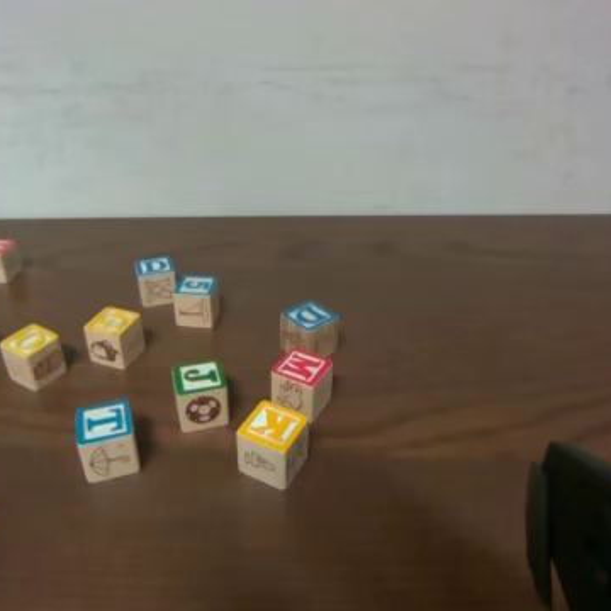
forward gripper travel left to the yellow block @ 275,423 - 17.4 centimeters.
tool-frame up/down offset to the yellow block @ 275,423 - Down 11.3 centimeters.
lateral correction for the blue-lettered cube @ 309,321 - Right.
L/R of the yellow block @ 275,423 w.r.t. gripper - Right.
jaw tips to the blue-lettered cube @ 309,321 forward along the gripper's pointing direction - 27.1 centimeters.
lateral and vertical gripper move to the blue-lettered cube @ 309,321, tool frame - Right 4.3 centimeters, then down 10.0 centimeters.
